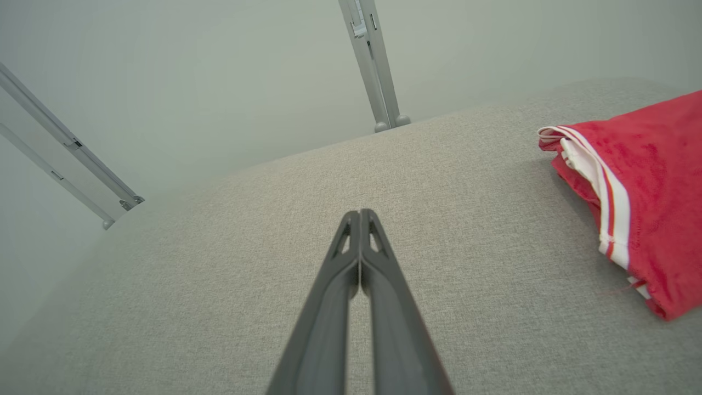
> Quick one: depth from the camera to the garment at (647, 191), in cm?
Approximately 18.5 cm.
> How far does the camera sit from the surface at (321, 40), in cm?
Approximately 58.2 cm.
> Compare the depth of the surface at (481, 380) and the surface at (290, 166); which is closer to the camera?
The surface at (481, 380).
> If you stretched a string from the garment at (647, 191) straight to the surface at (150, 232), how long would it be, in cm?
Approximately 63.3 cm.
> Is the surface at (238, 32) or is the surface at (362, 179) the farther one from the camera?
The surface at (238, 32).
